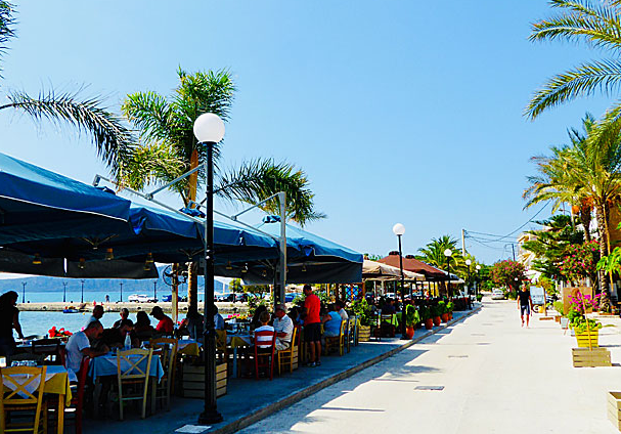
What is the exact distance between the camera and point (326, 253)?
15.4 m

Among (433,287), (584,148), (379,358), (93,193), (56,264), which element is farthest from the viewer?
(433,287)

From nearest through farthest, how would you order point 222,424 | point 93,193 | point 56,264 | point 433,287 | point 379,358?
point 93,193, point 222,424, point 56,264, point 379,358, point 433,287

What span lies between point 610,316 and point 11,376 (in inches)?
1211

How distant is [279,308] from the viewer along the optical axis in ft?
41.6

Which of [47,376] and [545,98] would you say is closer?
[47,376]

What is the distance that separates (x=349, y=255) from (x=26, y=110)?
8.95 metres

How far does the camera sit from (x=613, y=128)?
17.4 m

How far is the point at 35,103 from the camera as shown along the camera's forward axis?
38.1ft

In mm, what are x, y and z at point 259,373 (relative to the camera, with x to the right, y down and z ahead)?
(-1022, 3101, 12395)

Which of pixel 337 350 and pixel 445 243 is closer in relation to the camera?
pixel 337 350

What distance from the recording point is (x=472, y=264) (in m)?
73.8

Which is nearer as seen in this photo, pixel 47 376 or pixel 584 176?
pixel 47 376

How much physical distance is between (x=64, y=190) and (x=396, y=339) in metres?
16.4

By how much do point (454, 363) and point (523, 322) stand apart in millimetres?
15706

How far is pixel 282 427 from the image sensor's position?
321 inches

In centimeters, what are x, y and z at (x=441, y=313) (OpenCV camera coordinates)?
(624, 461, 3002)

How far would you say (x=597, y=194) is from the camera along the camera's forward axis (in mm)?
30778

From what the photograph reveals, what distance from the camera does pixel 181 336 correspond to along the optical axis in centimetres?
1443

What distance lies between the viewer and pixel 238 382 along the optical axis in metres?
11.5

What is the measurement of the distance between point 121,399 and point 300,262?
448 inches

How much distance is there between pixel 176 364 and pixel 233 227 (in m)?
2.87

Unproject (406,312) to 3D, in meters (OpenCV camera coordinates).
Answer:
(3.58, 3.57, 23.43)
